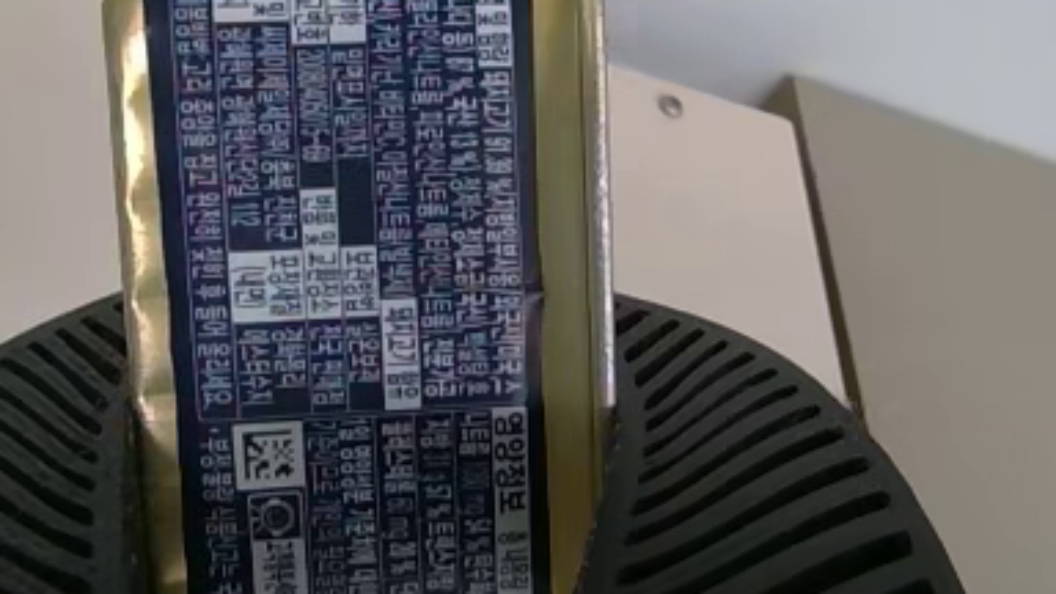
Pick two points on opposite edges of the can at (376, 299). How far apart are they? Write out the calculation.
Actual span: about 4.5 cm
Edges: (127, 317), (610, 283)
Span in pixels = sqrt((610 - 127)^2 + (317 - 283)^2) = 484 px
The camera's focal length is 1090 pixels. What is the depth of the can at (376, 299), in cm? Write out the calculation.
Distance from the camera = focal length * actual span / span in pixels = 1090 * 4.5 / 484 = 10.1 cm
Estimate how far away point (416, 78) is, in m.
0.098
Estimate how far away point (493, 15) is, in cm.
9.8
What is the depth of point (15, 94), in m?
0.410
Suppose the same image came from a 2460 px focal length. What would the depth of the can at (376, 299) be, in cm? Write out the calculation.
Distance from the camera = focal length * actual span / span in pixels = 2460 * 4.5 / 484 = 22.9 cm
